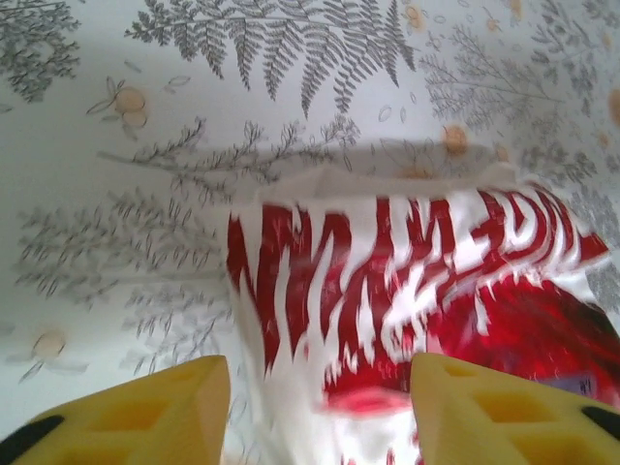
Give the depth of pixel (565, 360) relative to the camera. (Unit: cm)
17.1 cm

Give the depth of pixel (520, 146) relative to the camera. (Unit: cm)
26.7 cm

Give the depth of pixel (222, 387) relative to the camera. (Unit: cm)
8.9 cm

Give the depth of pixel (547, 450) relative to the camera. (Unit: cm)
6.0 cm

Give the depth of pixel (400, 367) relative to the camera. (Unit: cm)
14.7 cm

